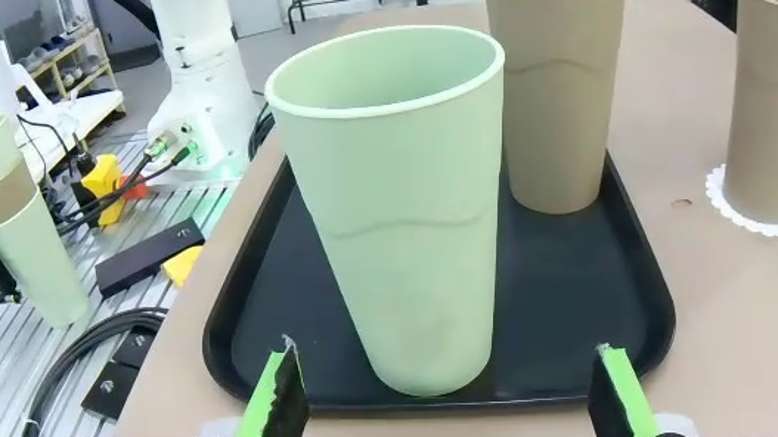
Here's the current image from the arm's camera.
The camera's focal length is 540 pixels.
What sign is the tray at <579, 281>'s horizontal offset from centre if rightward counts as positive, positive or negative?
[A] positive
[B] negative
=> [A] positive
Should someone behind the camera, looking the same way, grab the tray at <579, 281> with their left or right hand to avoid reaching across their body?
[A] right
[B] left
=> [A] right
